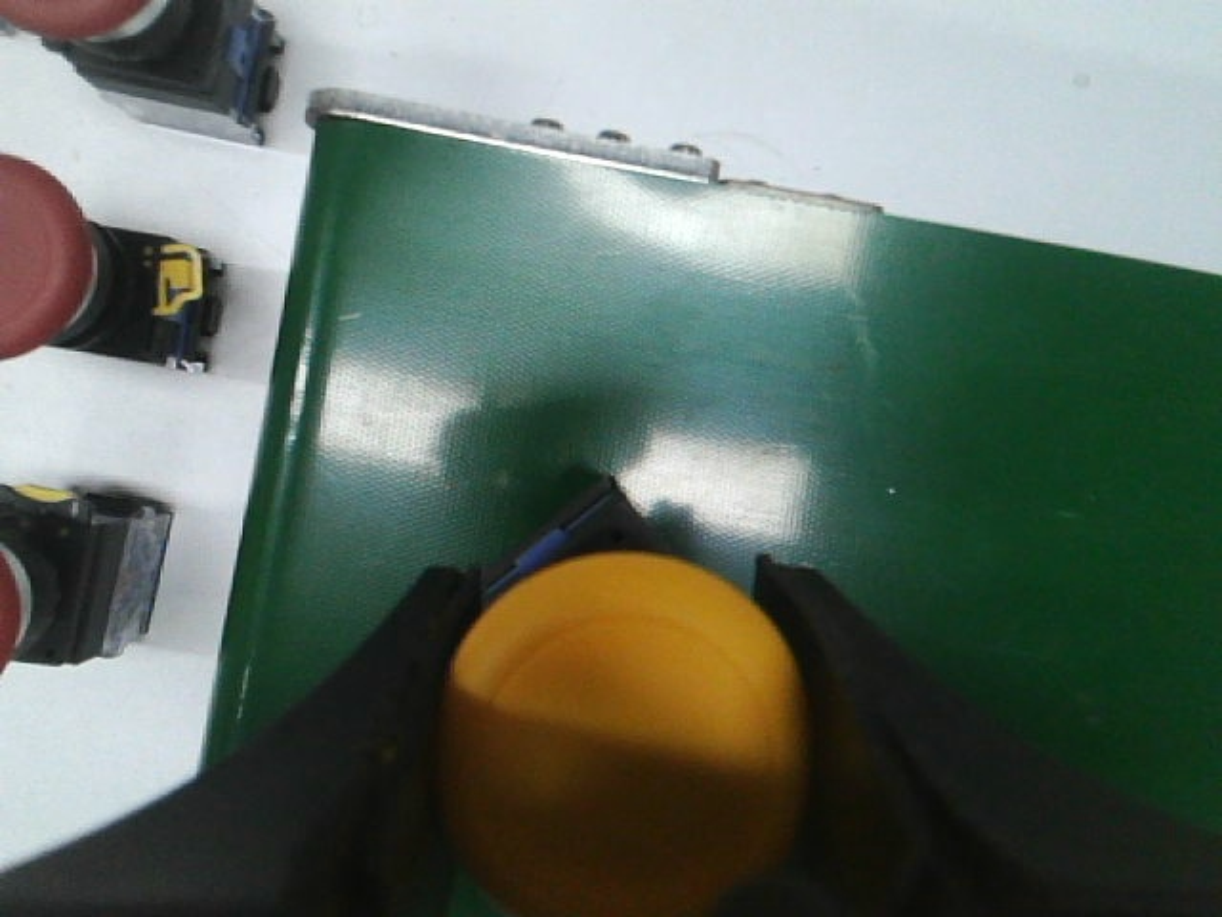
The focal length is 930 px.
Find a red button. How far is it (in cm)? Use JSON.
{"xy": [44, 230], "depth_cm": 17.0}
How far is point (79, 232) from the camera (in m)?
0.17
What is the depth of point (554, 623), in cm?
9.9
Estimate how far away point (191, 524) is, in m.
0.24
